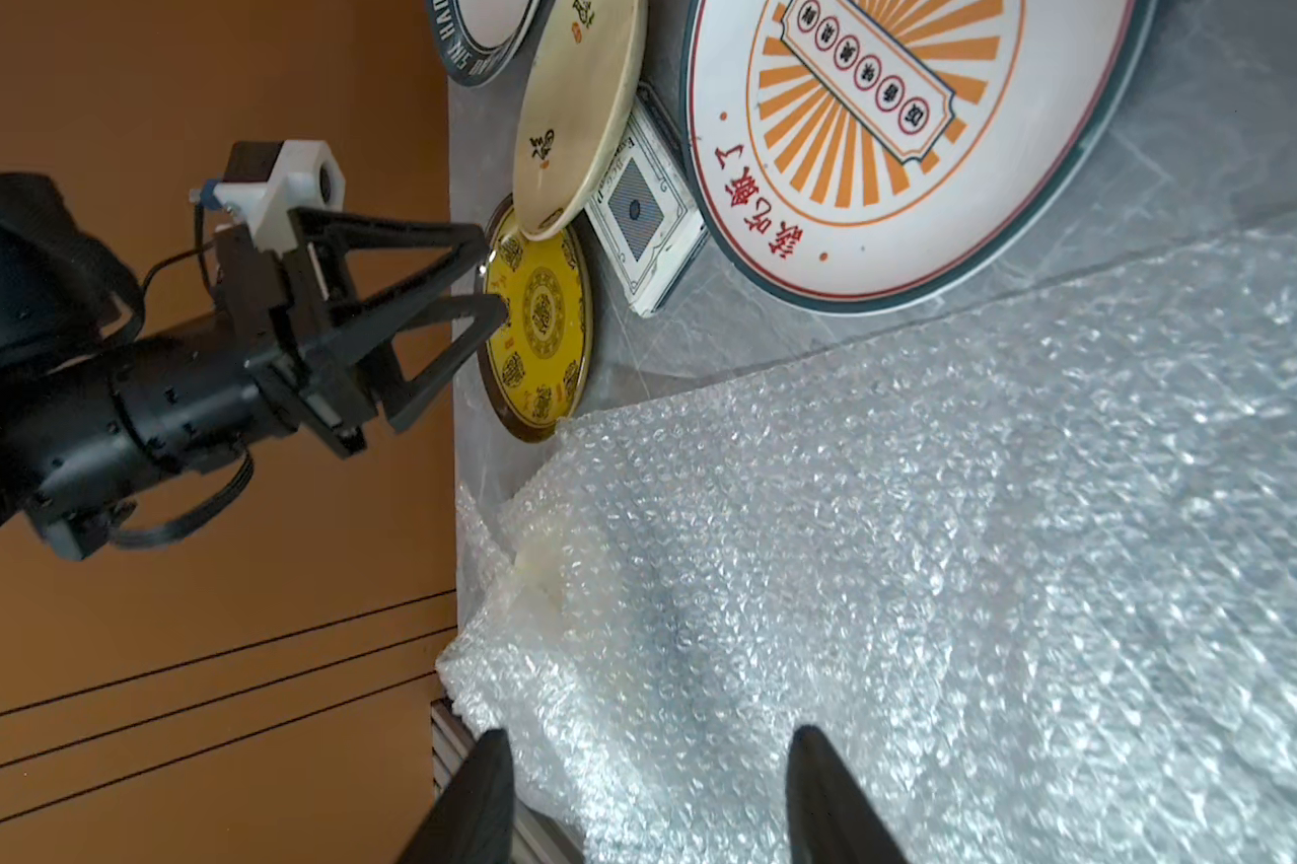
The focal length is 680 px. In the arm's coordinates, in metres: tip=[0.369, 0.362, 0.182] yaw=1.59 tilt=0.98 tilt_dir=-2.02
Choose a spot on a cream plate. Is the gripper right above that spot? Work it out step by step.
Cream plate: pixel (573, 101)
Where the gripper would land: (1126, 541)
Offset right in the image ≈ -0.269 m
Offset up in the image ≈ 0.172 m
Image right, in the arm's axes = (cos(yaw), sin(yaw)) = (cos(1.59), sin(1.59)) = (-0.019, 1.000)
Image up, in the arm's axes = (-sin(yaw), cos(yaw)) = (-1.000, -0.019)
Move = offset right × image right + offset up × image up = -0.269 × (-0.019, 1.000) + 0.172 × (-1.000, -0.019) = (-0.167, -0.272) m
Target = tip + move = (0.369, 0.362) + (-0.167, -0.272) = (0.202, 0.090) m
Distance to move = √((-0.167)² + (-0.272)²) = 0.319 m
Lined up (within 0.02 m)? 0.319 ≥ 0.02, so no
